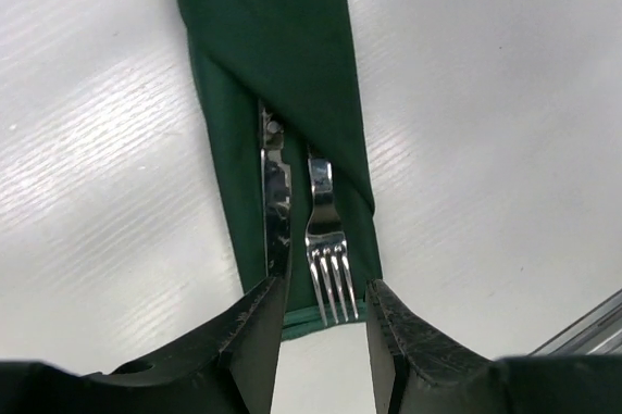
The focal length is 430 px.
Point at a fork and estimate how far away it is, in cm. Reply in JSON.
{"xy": [326, 239], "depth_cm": 25.0}
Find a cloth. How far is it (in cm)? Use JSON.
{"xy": [270, 35], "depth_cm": 19.8}
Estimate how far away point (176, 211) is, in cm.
23.6
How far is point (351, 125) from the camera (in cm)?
22.5
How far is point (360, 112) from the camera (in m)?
0.233
